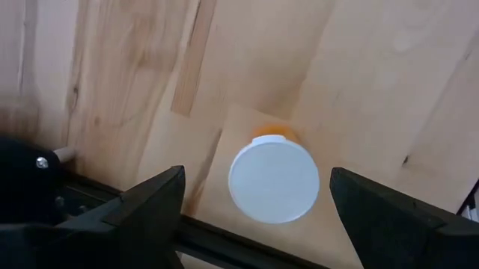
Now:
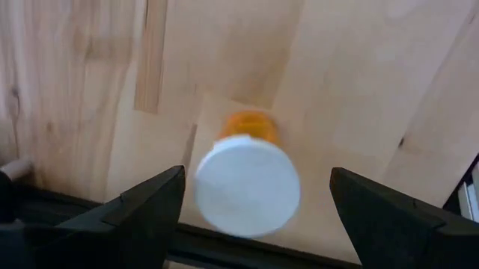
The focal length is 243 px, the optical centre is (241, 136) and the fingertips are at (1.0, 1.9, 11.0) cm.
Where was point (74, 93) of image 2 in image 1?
[123, 94]
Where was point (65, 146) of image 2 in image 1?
[107, 138]
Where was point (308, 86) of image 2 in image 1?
[323, 103]
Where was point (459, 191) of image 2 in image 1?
[462, 214]
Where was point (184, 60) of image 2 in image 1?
[217, 76]
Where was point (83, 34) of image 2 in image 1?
[139, 47]
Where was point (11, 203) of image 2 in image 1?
[53, 183]
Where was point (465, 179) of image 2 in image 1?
[467, 203]
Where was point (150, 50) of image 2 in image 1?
[191, 63]
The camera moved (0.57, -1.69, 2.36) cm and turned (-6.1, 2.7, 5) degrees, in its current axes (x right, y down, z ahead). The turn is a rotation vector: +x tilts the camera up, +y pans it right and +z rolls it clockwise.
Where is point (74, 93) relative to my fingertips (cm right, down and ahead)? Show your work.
In image 1: (123, 94)
Lens distortion: small
With the camera's turn undone = (123, 94) rotated by (6.1, -2.7, -5) degrees = (101, 77)
Parallax in x = 101 - 74 = 27 px
Pixels from centre = 101 - 241 = -140 px
Depth = (focal length * move right - pixels from centre * move ahead) / parallax = (243 * 0.57 - (-140) * 2.36) / 27 = (138.51 - (-330.4)) / 27 = 468.91 / 27 = 17.4 cm
Right of the camera = (x - centre x) * depth / focal length = (74 - 241) * 17.4 / 243 = -12.0 cm
Down from the camera = (y - centre y) * depth / focal length = (93 - 136) * 17.4 / 243 = -3.1 cm
From the fingertips = (right, down, depth) - fingertips = (-12.0, -3.1, 17.4) - (1.0, 1.9, 11.0) = (-13.0, -5.0, 6.4) cm
If I closed now, would that point be between the fingertips? no
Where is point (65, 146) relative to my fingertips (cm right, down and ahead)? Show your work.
In image 1: (107, 138)
Lens distortion: small
With the camera's turn undone = (107, 138) rotated by (6.1, -2.7, -5) degrees = (91, 124)
Parallax in x = 91 - 65 = 26 px
Pixels from centre = 91 - 241 = -150 px
Depth = (focal length * move right - pixels from centre * move ahead) / parallax = (243 * 0.57 - (-150) * 2.36) / 26 = (138.51 - (-354)) / 26 = 492.51 / 26 = 18.9 cm
Right of the camera = (x - centre x) * depth / focal length = (65 - 241) * 18.9 / 243 = -13.7 cm
Down from the camera = (y - centre y) * depth / focal length = (146 - 136) * 18.9 / 243 = 0.8 cm
From the fingertips = (right, down, depth) - fingertips = (-13.7, 0.8, 18.9) - (1.0, 1.9, 11.0) = (-14.7, -1.1, 7.9) cm
If I closed now, would that point be between the fingertips? no
